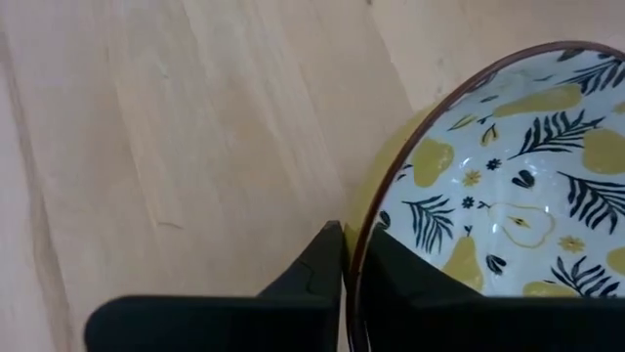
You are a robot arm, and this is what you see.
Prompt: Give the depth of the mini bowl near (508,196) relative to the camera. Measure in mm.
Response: Close to 133 mm.

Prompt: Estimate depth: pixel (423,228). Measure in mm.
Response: Its depth is about 126 mm.

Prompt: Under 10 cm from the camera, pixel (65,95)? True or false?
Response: False.

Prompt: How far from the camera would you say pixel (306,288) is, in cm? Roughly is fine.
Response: Roughly 6 cm.

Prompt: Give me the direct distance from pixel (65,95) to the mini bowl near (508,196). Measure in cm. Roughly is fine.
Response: Estimated: 22 cm.

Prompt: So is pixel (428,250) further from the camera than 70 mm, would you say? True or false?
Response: True.

